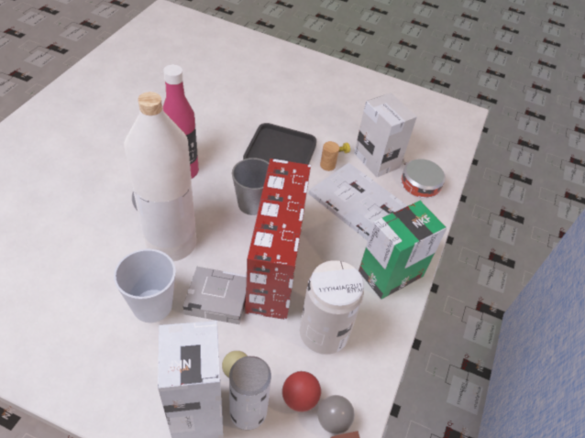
What's the depth to the cup @ <249, 178>?
a: 614 mm
b: 1023 mm
c: 221 mm
d: 369 mm
Answer: b
What's the depth to the jar @ <331, 306>?
a: 740 mm
b: 1328 mm
c: 413 mm
Answer: a
What's the depth to the ball @ <301, 391>?
a: 3997 mm
b: 2291 mm
c: 752 mm
d: 1313 mm
Answer: c
What's the depth to pixel <403, 94>?
a: 2684 mm
b: 1296 mm
Answer: b
What's the depth to the can @ <423, 179>?
a: 706 mm
b: 1069 mm
Answer: b
What's the depth to pixel <393, 135>?
a: 1029 mm
b: 2186 mm
Answer: a
Tell me how far into the scene pixel <539, 323> sits, measured from the camera.
a: 1375 mm
b: 2100 mm
Answer: a
